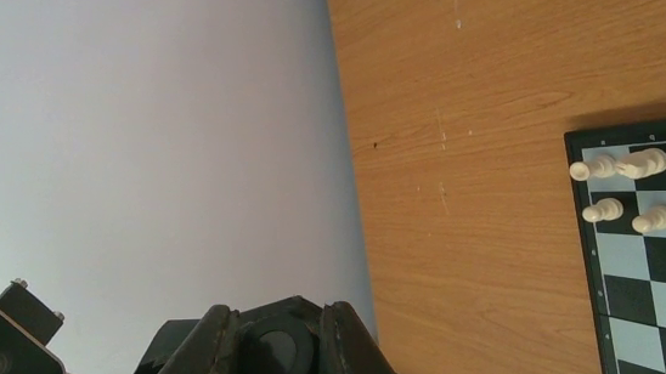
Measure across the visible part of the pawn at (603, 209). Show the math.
Real size ≈ 3.0 cm
Edge pixels: (582, 213), (623, 207)
Size in the image = √((623 - 582)² + (213 - 207)²) = 41 px
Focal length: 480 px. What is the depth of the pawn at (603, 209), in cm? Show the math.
Distance = focal length × real size / size in the image = 480 × 3.0 / 41 = 35.1 cm
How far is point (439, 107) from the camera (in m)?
0.503
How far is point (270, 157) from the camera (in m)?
0.676
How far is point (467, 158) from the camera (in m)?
0.478
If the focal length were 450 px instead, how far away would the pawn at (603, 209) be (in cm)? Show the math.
Distance = focal length × real size / size in the image = 450 × 3.0 / 41 = 32.9 cm
